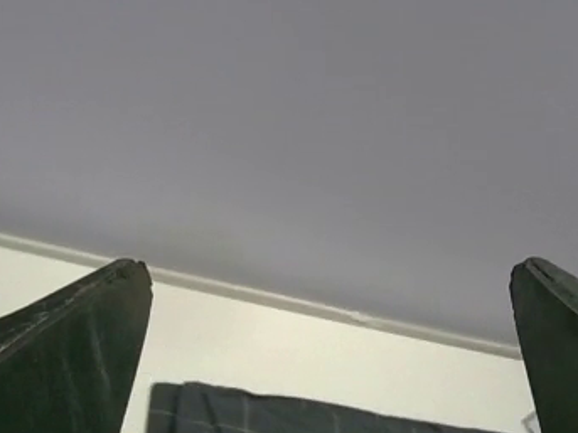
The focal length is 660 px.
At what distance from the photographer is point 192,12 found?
650mm

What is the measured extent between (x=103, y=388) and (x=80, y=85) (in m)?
0.609

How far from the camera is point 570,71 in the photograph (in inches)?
27.98

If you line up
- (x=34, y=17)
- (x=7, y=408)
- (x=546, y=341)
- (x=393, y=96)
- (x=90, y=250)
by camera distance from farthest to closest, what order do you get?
(x=90, y=250), (x=393, y=96), (x=34, y=17), (x=546, y=341), (x=7, y=408)

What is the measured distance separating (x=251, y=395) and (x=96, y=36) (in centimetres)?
39.2

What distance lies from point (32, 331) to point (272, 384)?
0.643m

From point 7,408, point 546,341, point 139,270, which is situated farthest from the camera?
point 139,270

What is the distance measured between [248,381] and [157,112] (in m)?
0.302

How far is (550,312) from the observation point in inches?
4.71

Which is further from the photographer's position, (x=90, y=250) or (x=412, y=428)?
(x=90, y=250)

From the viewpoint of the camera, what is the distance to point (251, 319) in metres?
0.804

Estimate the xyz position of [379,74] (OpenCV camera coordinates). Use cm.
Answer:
(9.9, -15.2, 70.0)

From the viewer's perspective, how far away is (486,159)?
770 millimetres

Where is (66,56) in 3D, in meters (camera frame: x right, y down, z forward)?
(-0.218, -0.159, 0.669)

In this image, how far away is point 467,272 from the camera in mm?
872

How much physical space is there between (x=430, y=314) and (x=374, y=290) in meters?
0.097

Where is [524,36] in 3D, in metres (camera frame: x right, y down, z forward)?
(0.255, -0.195, 0.683)

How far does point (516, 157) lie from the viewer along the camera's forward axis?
77.3 centimetres

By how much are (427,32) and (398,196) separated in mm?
206

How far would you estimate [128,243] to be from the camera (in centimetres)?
80.4

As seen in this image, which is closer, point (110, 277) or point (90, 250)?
point (110, 277)

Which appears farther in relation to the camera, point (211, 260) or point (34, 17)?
point (211, 260)

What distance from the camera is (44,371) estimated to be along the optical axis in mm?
105
